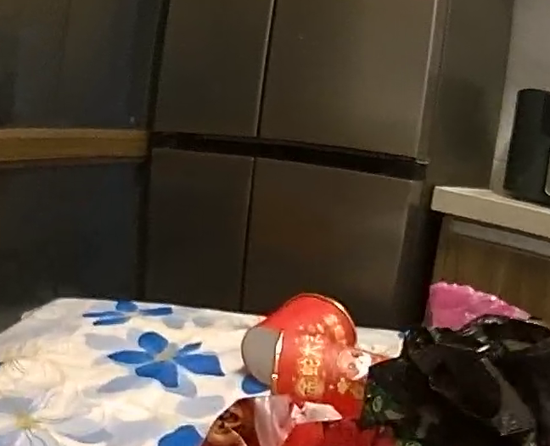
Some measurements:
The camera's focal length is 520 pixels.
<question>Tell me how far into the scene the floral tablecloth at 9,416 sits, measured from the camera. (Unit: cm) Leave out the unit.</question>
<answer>30.2</answer>
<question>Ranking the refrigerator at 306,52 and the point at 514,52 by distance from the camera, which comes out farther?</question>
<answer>point at 514,52</answer>
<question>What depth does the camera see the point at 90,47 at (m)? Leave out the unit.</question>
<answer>1.224</answer>
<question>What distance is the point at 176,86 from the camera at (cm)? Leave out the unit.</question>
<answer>126.3</answer>
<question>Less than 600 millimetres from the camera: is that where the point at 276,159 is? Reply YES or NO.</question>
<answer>NO.</answer>
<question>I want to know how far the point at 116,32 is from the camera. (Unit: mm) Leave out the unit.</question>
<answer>1283</answer>
